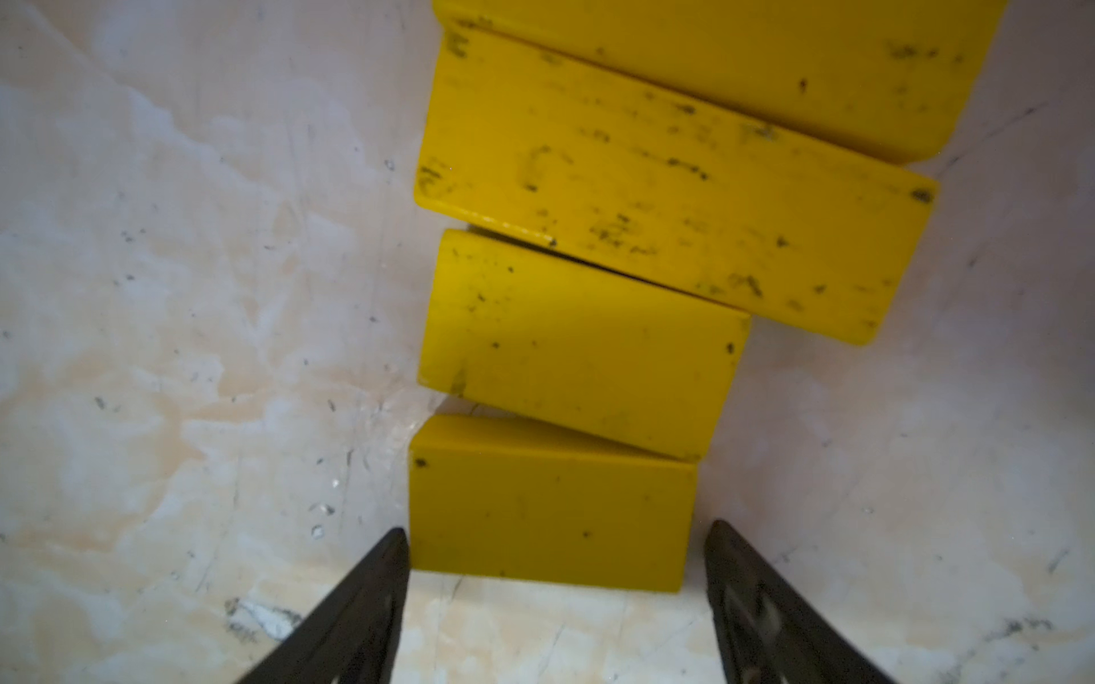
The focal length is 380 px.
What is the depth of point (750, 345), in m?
0.088
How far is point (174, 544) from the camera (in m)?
0.105
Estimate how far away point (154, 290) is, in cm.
9.1
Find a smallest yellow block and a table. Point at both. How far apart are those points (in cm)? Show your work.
Smallest yellow block: at (551, 509), depth ≈ 8.1 cm
Table: at (177, 297), depth ≈ 9.1 cm
Offset across the image ≈ 9.9 cm
Depth offset = 9.1 - 8.1 = 1.0 cm
Total distance = sqrt(offset across the image^2 + depth offset^2) = sqrt(9.9^2 + 1.0^2) = 10.0 cm
